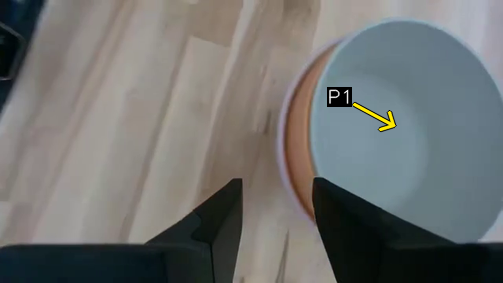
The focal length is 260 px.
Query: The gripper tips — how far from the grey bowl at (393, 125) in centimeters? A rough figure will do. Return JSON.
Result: {"answer_cm": 19}
